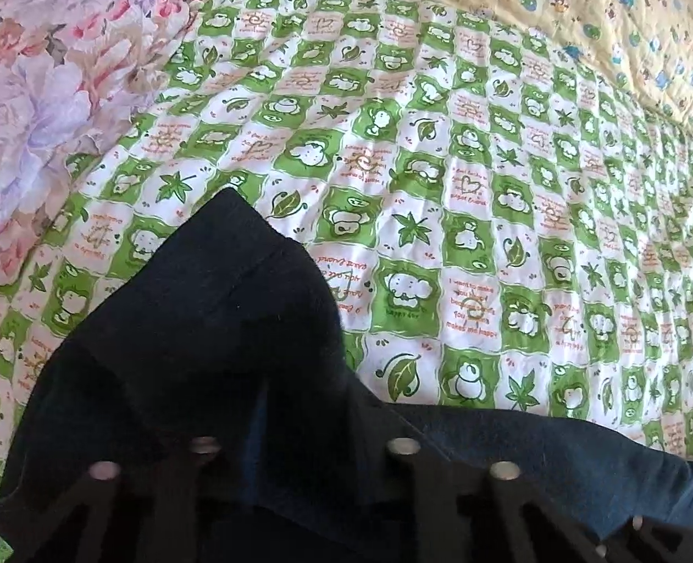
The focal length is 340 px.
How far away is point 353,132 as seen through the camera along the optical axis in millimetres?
241

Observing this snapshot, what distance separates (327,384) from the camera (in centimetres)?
11.1

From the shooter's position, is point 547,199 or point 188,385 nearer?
point 188,385

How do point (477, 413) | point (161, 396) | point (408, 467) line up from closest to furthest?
point (408, 467) < point (161, 396) < point (477, 413)

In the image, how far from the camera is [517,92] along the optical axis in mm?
287

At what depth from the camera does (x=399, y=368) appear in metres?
0.174

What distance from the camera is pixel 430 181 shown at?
0.235 meters

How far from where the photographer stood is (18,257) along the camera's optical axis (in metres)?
0.160

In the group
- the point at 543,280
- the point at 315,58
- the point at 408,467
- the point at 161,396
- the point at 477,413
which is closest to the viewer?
the point at 408,467

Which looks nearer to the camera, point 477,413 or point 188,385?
point 188,385

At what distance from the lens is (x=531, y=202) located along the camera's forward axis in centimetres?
24.6

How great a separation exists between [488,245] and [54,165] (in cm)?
35.2

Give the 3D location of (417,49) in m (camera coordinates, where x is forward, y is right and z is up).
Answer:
(0.281, 0.080, 0.235)

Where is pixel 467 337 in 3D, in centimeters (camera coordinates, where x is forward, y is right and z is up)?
(18.8, 7.1, -3.2)

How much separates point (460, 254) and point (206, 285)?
6.27 inches

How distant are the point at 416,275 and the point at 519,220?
109mm

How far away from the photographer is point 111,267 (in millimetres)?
175

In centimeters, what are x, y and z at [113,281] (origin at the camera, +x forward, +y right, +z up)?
(17.2, -14.1, 0.1)

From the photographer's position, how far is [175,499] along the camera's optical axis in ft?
0.177

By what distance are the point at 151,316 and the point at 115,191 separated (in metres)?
0.146

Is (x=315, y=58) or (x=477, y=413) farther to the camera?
(x=315, y=58)

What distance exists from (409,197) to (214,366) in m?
0.171
